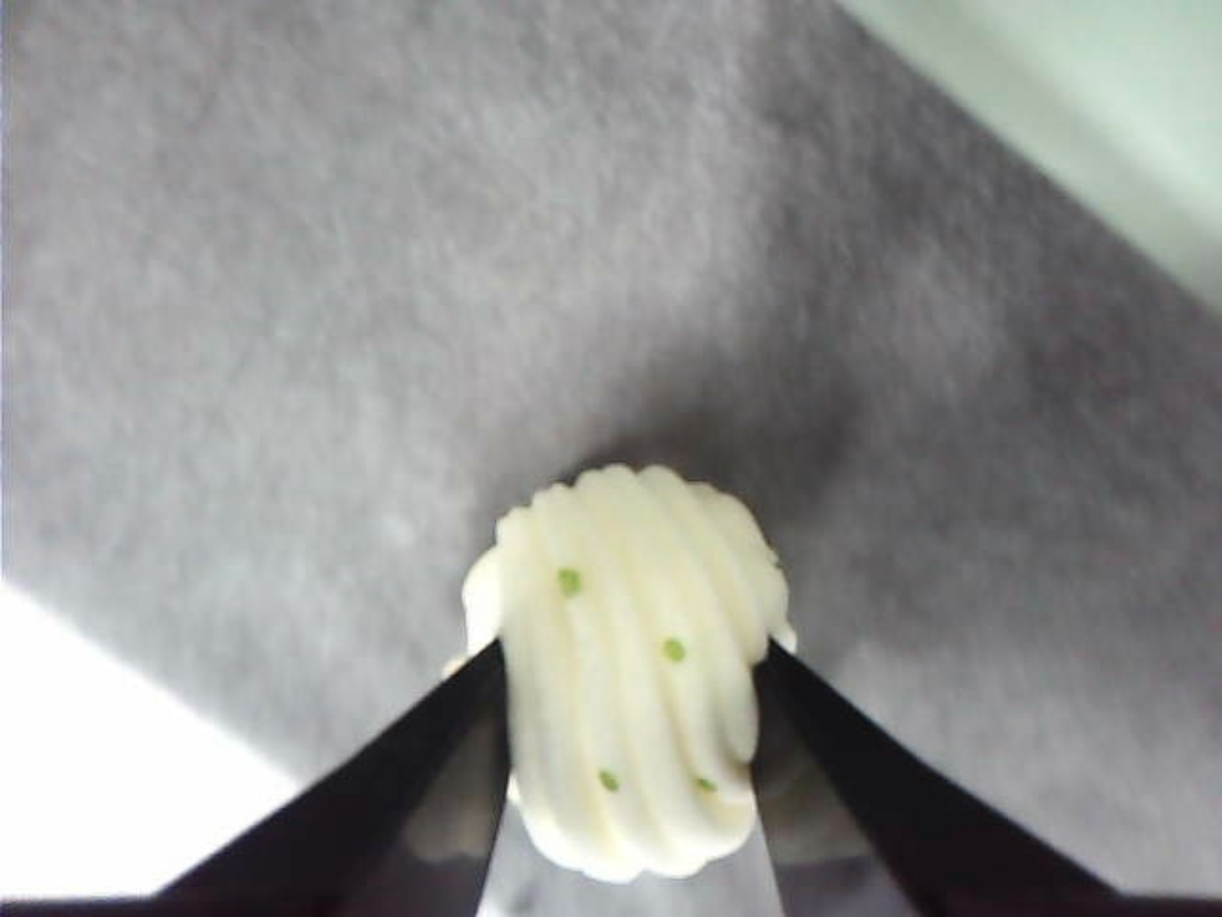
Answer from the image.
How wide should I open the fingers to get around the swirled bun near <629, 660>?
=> 39 millimetres.
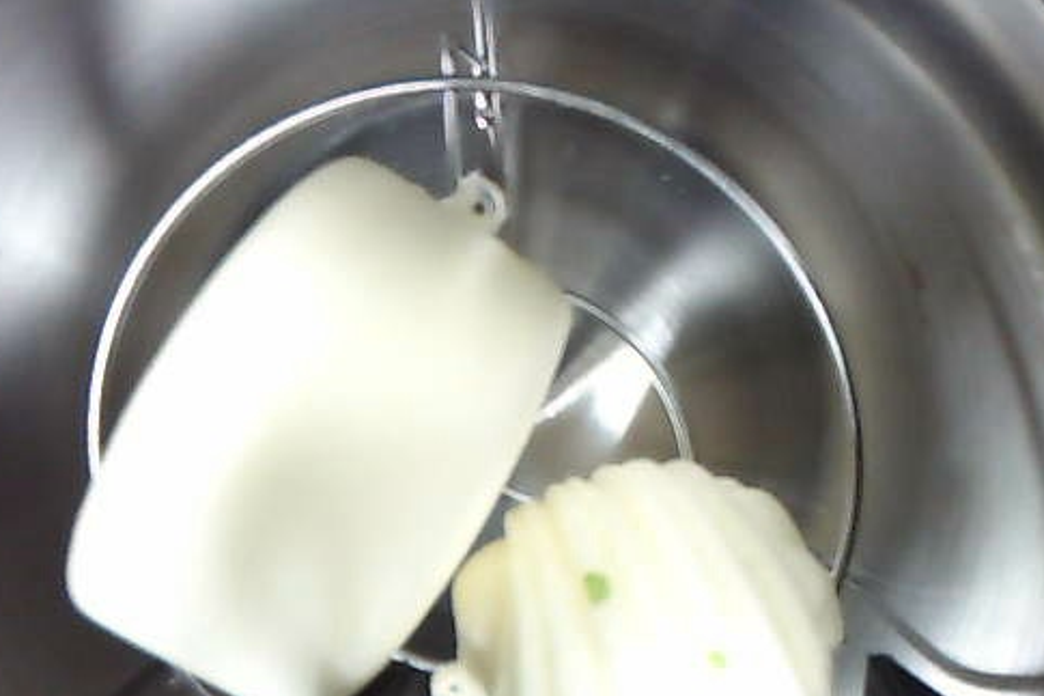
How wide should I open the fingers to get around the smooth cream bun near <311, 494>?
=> 37 millimetres.
